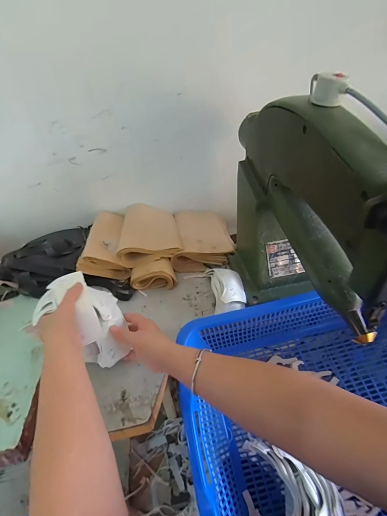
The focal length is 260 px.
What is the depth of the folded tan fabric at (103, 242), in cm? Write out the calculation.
Opposite edges: (103, 211), (103, 277)
True size ≈ 17.7 cm
Size in pixels = 277 − 211 = 66 px
Depth = focal length × true size ÷ size in pixels = 260 × 17.7 ÷ 66 = 69.7 cm
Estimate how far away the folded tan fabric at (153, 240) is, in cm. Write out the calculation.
Opposite edges: (118, 246), (183, 247)
True size ≈ 17.6 cm
Size in pixels = √((183 − 118)² + (247 − 246)²) = 65 px
Depth = focal length × true size ÷ size in pixels = 260 × 17.6 ÷ 65 = 70.4 cm
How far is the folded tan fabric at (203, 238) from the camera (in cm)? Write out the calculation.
Opposite edges: (177, 252), (234, 252)
True size ≈ 15.9 cm
Size in pixels = 234 − 177 = 57 px
Depth = focal length × true size ÷ size in pixels = 260 × 15.9 ÷ 57 = 72.5 cm
